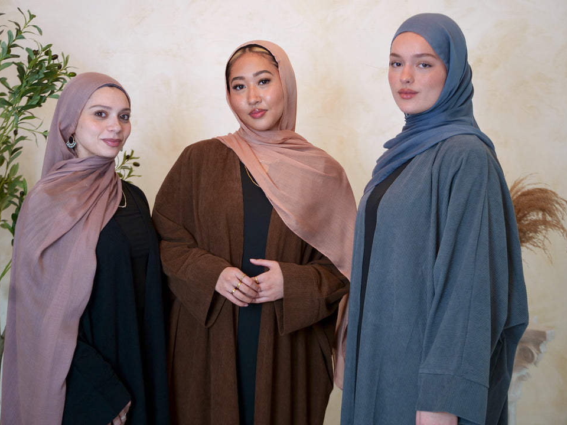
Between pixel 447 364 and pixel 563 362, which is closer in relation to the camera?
pixel 447 364

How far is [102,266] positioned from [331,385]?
3.04 feet

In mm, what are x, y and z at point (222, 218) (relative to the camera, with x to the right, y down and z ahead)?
(-210, 19, 1845)

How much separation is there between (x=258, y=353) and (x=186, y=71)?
1907 mm

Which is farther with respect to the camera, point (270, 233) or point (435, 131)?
point (270, 233)

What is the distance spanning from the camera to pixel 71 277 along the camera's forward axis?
5.33 feet

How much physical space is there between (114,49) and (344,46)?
131 centimetres

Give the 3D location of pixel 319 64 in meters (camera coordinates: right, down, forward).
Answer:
(0.21, -0.87, 3.11)

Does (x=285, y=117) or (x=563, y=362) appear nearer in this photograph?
(x=285, y=117)

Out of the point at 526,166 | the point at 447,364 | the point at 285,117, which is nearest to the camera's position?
the point at 447,364

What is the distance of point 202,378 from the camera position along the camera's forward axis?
1.86 metres

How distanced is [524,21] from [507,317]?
217 cm

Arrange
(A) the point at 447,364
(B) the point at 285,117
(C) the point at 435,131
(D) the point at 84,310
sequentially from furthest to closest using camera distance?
(B) the point at 285,117
(D) the point at 84,310
(C) the point at 435,131
(A) the point at 447,364

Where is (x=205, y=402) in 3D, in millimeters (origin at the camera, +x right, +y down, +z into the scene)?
(-276, 671, 1869)

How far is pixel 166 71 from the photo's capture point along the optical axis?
3.08m

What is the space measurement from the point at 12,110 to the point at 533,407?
3087mm

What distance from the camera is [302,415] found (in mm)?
1867

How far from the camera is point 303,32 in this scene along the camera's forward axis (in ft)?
10.1

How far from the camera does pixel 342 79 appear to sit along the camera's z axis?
10.2 ft

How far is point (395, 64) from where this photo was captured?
1487mm

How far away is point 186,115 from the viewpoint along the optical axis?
3126 mm

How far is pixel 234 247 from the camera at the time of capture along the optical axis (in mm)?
1857

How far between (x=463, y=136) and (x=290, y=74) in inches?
33.7
